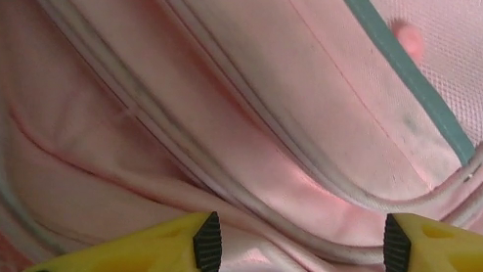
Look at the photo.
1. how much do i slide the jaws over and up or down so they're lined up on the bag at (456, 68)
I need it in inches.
Right by 2.6 inches, then up by 0.4 inches.
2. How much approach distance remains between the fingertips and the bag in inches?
~3.2 inches.
